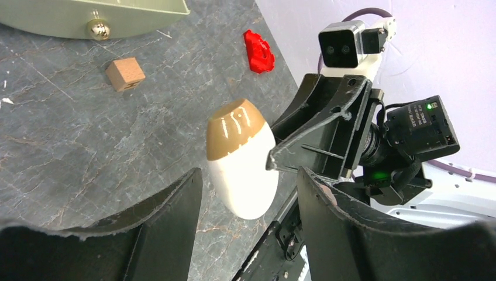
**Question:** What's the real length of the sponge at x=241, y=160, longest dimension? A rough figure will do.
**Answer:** around 9 centimetres

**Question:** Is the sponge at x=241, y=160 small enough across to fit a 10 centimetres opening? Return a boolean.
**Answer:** true

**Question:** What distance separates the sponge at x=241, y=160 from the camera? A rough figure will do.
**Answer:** around 18 centimetres

